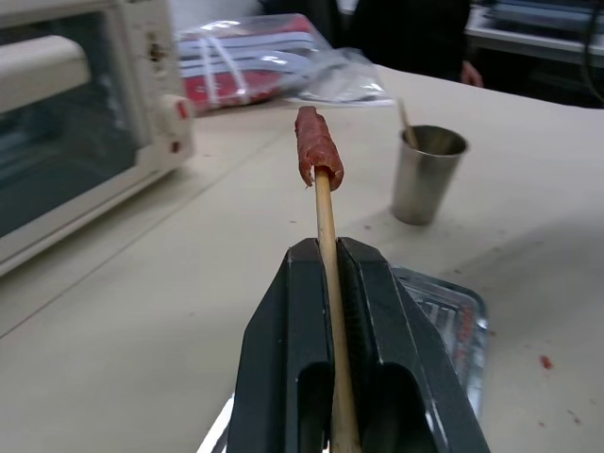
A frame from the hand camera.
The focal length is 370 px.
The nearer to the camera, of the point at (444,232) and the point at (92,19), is the point at (92,19).
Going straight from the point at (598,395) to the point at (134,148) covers 39.6 centimeters.
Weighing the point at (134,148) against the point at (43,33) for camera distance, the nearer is the point at (43,33).
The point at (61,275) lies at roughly 29.9 centimeters from the camera.
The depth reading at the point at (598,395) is 24.3 centimeters.
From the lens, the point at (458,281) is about 31.8 centimeters away.
